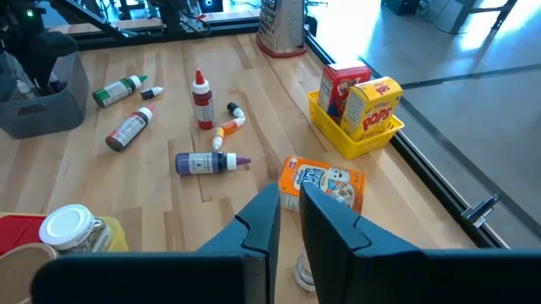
How far forward must the end effector still travel before its fingertips draw even with the small jar at (73, 231)? Answer in cm. 12.6 centimetres
Looking at the gripper, is the small jar at (73, 231) off to its left or its right? Left
Is the orange box at (339, 181) less than 67 centimetres from the gripper's fingertips? True or false? True
Report the small jar at (73, 231)'s offset above or below the gripper's aim line in the gripper's own frame. Answer in cm. 11.5 centimetres down
